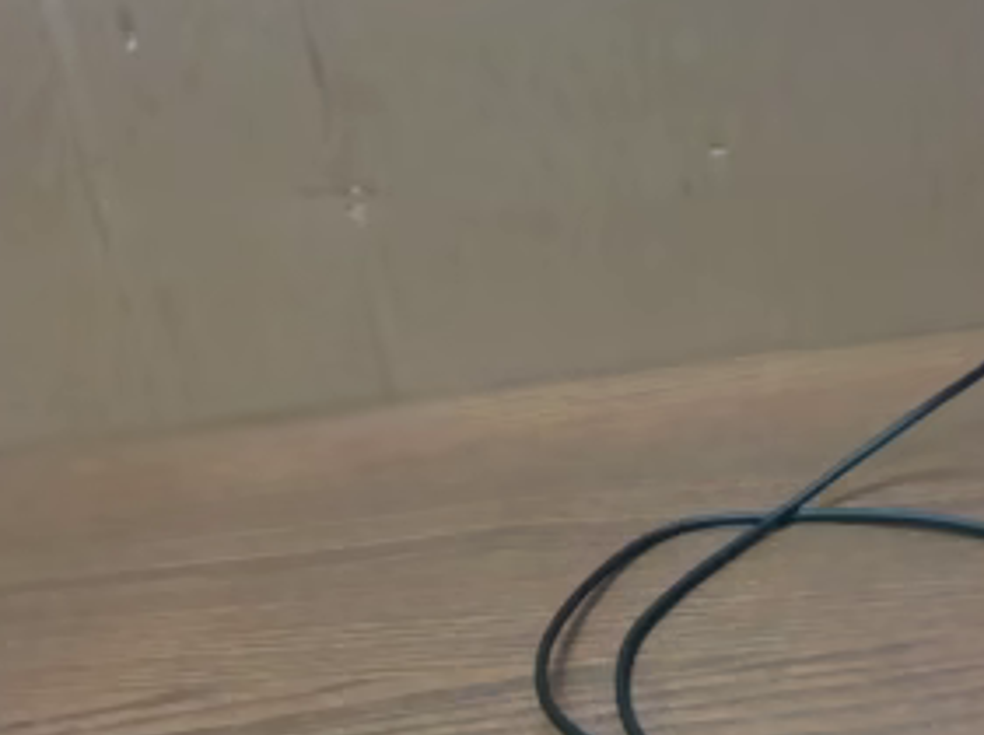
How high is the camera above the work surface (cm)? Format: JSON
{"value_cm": 25.7}

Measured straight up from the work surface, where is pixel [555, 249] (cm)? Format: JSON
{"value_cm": 7.4}

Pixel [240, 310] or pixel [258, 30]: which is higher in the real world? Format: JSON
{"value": "pixel [258, 30]"}

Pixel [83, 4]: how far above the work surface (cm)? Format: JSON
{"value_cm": 24.5}

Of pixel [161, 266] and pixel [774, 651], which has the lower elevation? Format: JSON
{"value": "pixel [774, 651]"}

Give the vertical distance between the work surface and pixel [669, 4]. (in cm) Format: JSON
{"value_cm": 18.7}

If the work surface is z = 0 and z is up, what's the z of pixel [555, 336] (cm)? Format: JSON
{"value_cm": 2.5}

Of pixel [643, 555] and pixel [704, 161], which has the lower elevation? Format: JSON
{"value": "pixel [643, 555]"}

